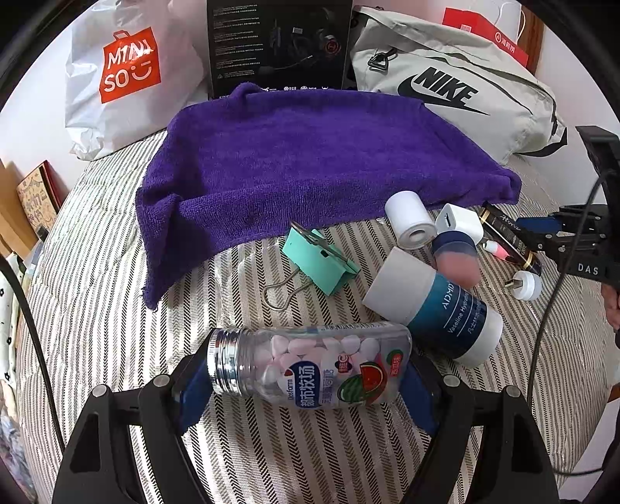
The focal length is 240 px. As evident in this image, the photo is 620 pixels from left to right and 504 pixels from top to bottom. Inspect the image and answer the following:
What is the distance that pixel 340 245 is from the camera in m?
0.15

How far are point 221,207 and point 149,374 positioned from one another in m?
0.10

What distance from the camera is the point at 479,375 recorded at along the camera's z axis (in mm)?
105

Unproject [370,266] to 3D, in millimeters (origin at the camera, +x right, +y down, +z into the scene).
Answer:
(40, -2, 146)

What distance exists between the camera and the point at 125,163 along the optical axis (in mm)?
217

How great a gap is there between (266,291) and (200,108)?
24.5cm

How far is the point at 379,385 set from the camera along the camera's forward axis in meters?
0.08

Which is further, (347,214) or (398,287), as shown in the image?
(347,214)

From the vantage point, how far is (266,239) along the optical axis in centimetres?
15.4

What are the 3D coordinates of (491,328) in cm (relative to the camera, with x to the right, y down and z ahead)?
(9.1, 3.0, 8.8)

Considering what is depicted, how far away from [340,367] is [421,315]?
0.153 feet

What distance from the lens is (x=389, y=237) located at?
16.1 centimetres

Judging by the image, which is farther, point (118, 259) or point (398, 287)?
point (118, 259)

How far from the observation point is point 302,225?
0.15 m

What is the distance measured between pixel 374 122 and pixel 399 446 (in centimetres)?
33.4

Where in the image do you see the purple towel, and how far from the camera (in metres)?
(310, 163), 0.196 metres

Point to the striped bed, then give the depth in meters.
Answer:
(116, 330), 0.112 meters

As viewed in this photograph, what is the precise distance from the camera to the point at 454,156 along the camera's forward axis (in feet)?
0.76

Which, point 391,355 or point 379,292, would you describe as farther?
point 379,292
